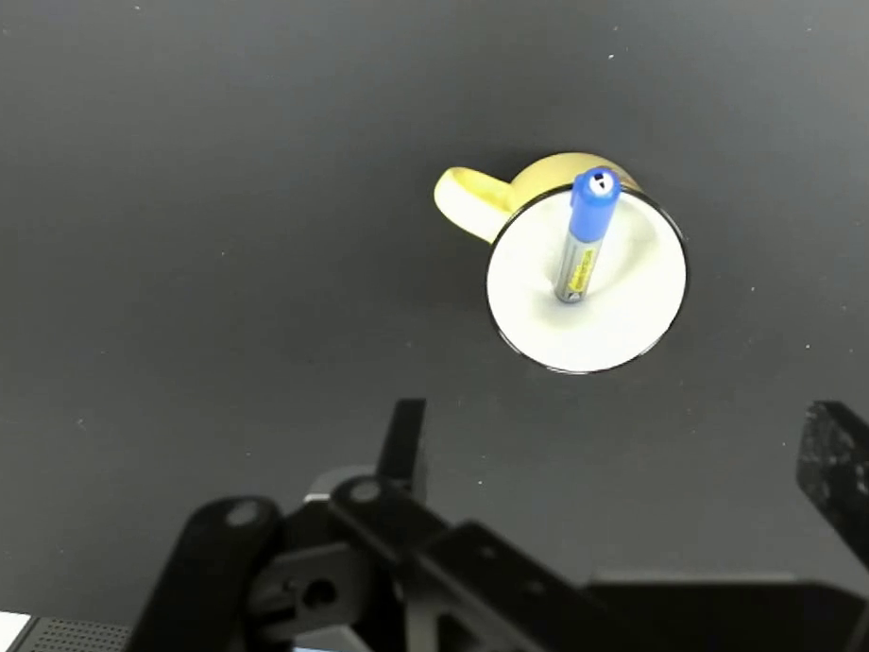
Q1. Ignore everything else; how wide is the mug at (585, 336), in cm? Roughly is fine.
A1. I'd put it at 9 cm.

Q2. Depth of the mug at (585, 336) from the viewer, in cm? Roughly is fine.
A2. The mug at (585, 336) sits about 34 cm away.

